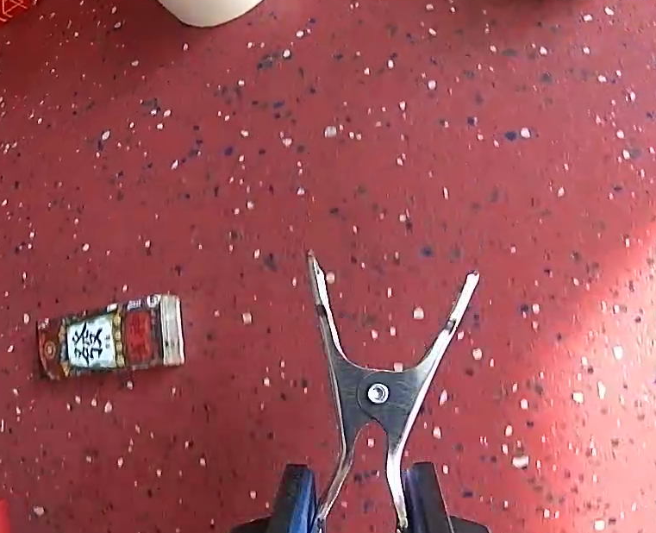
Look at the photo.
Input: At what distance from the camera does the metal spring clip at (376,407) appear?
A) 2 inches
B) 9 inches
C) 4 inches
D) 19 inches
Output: C) 4 inches
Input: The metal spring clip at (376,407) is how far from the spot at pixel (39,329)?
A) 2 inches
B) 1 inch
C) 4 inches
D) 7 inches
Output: D) 7 inches
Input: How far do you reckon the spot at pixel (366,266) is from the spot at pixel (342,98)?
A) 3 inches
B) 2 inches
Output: A) 3 inches
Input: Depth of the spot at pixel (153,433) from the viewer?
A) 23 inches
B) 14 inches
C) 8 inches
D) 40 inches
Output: C) 8 inches
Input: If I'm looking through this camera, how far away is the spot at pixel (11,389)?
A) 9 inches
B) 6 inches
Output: A) 9 inches
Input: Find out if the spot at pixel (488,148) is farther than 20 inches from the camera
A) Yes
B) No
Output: B) No
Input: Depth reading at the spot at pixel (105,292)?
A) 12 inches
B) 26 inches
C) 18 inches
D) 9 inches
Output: D) 9 inches
